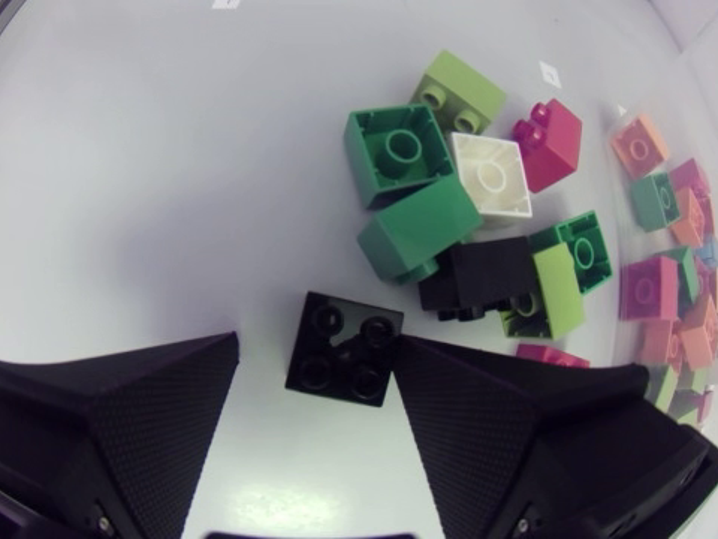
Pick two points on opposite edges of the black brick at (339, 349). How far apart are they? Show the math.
Real span: about 3.1 cm
Edges: (294, 339), (392, 362)
Span in the image = sqrt((392 - 294)^2 + (362 - 339)^2) = 101 px
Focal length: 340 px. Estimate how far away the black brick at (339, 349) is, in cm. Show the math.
Depth = focal length * real span / span in the image = 340 * 3.1 / 101 = 10.4 cm
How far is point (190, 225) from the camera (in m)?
0.123
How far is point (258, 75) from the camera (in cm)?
13.8
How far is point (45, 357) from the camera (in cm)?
10.8
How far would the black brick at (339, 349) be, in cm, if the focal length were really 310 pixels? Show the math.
Depth = focal length * real span / span in the image = 310 * 3.1 / 101 = 9.5 cm
